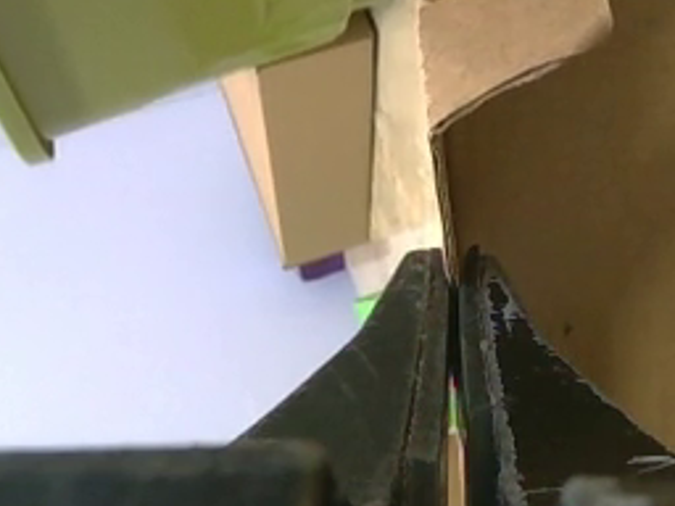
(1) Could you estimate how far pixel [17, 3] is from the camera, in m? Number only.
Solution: 0.345
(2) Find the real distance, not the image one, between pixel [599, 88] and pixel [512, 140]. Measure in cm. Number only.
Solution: 1.3
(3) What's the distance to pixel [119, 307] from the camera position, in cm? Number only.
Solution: 92.6
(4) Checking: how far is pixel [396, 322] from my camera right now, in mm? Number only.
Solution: 116
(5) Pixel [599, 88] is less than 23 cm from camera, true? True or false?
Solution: True.
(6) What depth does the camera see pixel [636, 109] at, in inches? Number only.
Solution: 5.2
